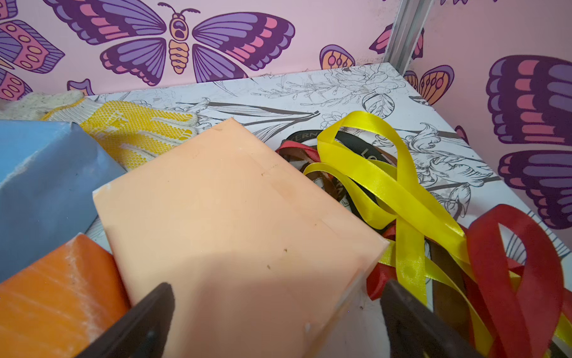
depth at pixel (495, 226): 6.3 in
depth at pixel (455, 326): 6.1 in
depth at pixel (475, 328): 5.7 in
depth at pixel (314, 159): 8.3 in
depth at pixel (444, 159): 9.9 in
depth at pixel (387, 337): 6.0 in
